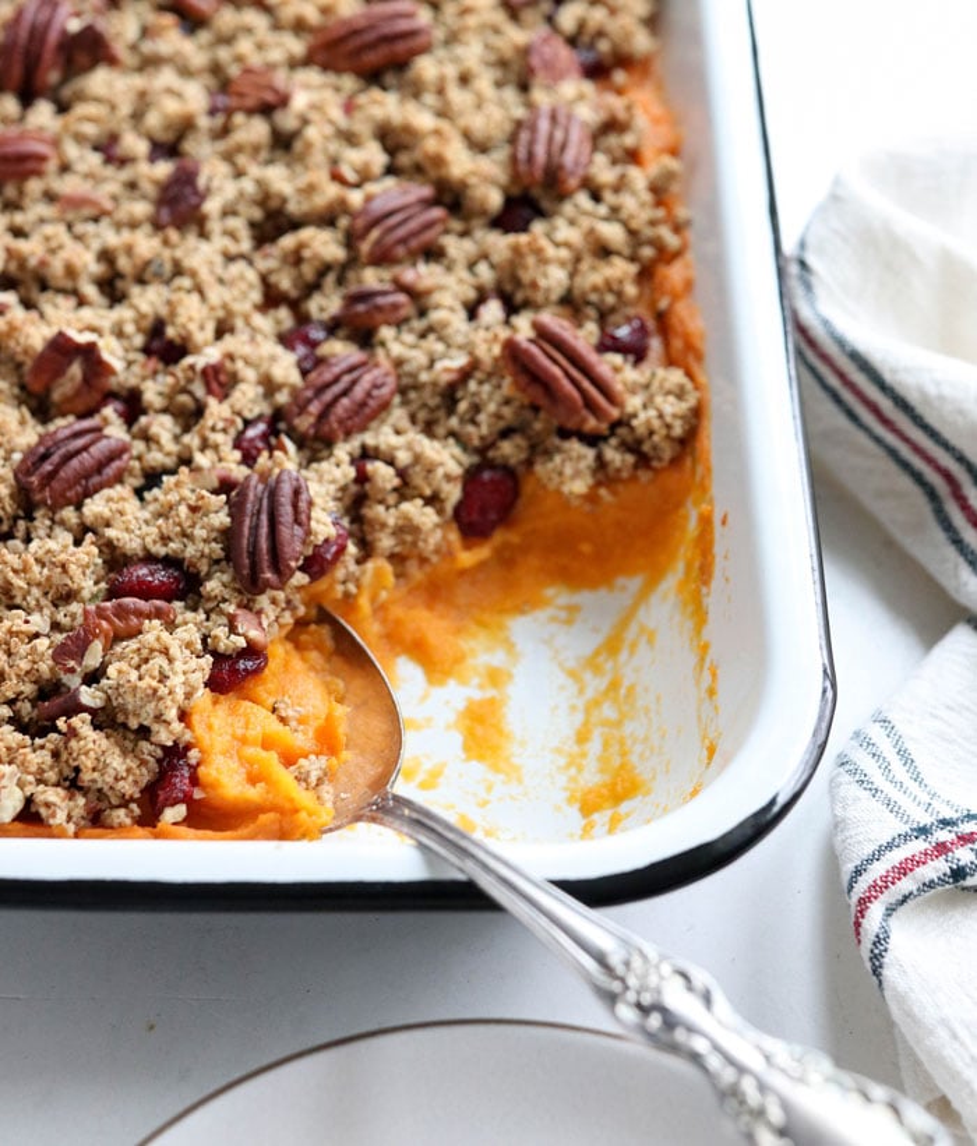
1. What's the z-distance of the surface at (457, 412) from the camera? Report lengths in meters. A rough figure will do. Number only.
0.53
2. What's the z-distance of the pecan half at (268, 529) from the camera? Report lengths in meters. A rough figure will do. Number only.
0.49
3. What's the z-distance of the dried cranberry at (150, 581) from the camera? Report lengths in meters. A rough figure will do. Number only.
0.49
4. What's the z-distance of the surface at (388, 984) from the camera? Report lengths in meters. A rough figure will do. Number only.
0.48
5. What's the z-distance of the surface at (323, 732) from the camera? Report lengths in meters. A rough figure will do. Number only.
0.49
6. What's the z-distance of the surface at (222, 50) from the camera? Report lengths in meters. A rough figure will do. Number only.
0.58
